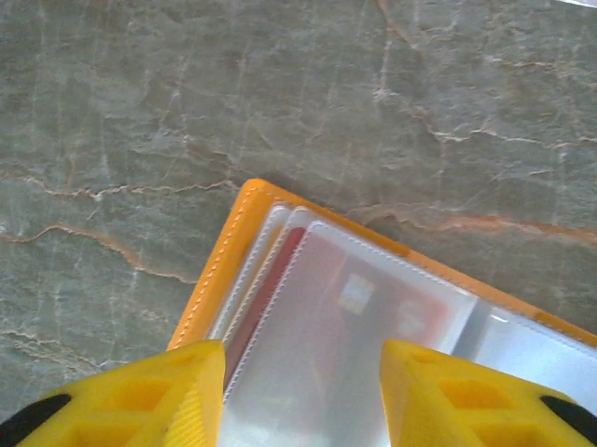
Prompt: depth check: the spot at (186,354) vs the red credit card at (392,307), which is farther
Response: The red credit card at (392,307).

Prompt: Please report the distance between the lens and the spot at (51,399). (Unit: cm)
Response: 6.3 cm.

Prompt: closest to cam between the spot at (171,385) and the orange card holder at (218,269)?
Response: The spot at (171,385).

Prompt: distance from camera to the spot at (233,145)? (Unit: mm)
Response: 130 mm.

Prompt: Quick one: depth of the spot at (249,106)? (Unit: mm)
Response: 131 mm.

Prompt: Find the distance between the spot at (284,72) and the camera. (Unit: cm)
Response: 13.0 cm.

